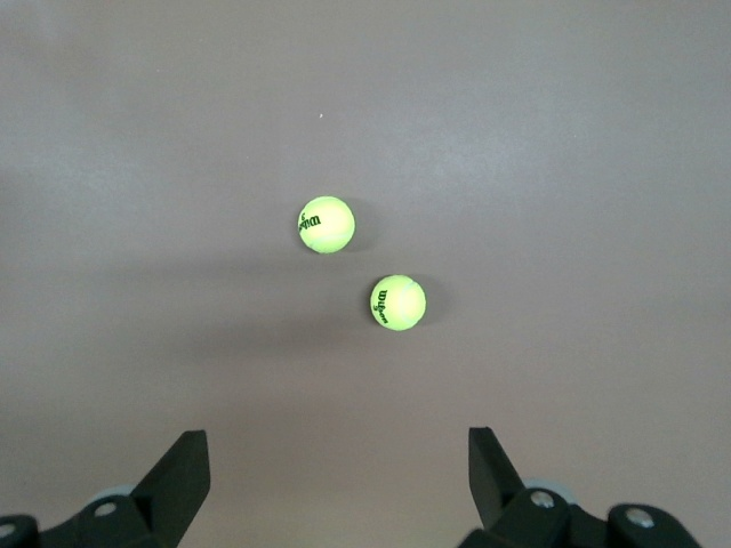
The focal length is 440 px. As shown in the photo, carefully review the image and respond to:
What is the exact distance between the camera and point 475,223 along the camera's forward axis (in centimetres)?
56.5

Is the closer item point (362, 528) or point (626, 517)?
point (626, 517)

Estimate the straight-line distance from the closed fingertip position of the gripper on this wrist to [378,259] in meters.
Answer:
0.421

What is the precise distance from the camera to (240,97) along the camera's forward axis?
21.54 inches

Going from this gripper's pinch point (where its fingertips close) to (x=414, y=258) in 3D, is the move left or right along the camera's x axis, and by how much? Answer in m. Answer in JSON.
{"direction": "right", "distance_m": 0.071}

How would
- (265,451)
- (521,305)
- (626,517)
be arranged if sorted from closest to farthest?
(626,517), (521,305), (265,451)

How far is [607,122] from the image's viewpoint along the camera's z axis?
54.0 cm

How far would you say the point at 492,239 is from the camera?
56.8cm

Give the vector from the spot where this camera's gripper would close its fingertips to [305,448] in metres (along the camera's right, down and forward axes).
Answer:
(-0.077, 0.184, 0.459)

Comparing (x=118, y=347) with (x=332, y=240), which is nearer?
(x=332, y=240)

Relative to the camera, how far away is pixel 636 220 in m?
0.558

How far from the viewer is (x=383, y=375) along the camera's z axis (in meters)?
0.602

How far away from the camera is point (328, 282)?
583 millimetres

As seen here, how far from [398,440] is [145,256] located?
0.425m

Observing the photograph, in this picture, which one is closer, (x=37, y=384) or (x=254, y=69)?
(x=254, y=69)

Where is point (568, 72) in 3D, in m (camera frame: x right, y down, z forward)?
(0.243, -0.247, 0.532)

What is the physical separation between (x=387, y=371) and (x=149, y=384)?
333 mm

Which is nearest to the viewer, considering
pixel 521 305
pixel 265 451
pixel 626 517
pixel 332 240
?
pixel 626 517

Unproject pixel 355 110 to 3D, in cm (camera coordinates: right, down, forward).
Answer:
(-1.5, -20.5, 54.6)

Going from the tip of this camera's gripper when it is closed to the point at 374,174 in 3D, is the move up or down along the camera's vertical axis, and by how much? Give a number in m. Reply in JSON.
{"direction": "up", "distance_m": 0.188}

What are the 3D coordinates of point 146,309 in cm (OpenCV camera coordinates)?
(-29.9, 4.6, 59.5)

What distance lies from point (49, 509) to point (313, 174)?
2.064 feet

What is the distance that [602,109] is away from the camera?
0.537m

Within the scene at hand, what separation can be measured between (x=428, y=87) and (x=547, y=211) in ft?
0.707

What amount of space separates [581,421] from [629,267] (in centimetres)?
22.0

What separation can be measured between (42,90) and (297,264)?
38.6 centimetres

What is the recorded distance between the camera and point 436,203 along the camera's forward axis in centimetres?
56.3
